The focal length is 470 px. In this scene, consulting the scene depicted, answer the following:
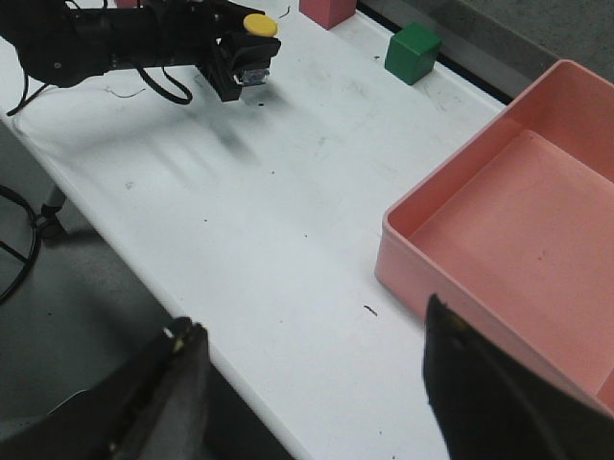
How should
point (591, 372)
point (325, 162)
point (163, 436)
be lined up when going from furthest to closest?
point (325, 162), point (591, 372), point (163, 436)

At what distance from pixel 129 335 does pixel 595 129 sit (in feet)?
3.478

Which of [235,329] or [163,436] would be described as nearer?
[163,436]

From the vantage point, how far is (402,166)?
55.0cm

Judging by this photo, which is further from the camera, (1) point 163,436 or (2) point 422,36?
(2) point 422,36

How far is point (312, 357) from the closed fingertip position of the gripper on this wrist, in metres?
0.321

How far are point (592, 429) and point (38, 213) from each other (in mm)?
1498

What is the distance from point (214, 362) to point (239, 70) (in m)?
0.295

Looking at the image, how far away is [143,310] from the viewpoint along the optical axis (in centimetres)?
120.4

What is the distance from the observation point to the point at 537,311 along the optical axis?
0.456 meters

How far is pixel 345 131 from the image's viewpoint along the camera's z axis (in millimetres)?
573

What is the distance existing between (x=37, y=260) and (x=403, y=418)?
1.166 m

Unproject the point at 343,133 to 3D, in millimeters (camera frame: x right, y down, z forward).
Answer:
(48, -103, 571)

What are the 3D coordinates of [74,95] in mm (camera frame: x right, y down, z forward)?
(-275, -148, 571)

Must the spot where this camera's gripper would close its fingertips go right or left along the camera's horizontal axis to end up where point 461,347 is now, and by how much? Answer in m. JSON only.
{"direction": "right", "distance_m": 0.027}

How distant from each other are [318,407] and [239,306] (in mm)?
115

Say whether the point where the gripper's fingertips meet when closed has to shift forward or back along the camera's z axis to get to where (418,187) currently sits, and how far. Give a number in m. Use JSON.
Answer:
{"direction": "forward", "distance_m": 0.292}

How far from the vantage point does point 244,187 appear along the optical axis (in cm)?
51.8

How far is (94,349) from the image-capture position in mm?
1145

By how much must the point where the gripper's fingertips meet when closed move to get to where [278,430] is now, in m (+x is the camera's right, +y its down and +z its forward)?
(-0.024, 0.143, 0.276)

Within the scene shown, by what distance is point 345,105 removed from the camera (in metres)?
0.597

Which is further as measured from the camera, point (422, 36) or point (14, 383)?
point (14, 383)

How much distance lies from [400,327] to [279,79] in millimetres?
352

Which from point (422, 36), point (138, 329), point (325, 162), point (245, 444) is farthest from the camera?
point (138, 329)

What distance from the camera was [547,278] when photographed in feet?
1.563

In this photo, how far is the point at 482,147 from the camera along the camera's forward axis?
479mm

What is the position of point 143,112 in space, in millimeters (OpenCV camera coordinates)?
(-191, -127, 565)
